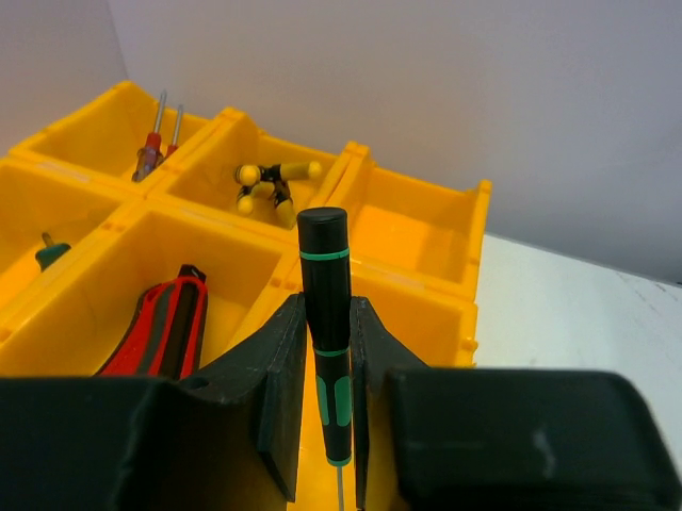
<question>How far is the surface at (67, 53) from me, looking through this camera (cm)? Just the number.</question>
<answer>37.7</answer>
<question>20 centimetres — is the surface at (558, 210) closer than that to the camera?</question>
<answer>No.</answer>
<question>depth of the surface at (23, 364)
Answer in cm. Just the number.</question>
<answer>22.0</answer>
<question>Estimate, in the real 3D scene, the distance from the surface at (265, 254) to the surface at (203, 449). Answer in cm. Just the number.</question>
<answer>23.3</answer>
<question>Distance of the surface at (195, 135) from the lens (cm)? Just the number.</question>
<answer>35.3</answer>
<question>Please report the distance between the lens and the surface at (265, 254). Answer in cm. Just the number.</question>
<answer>27.9</answer>
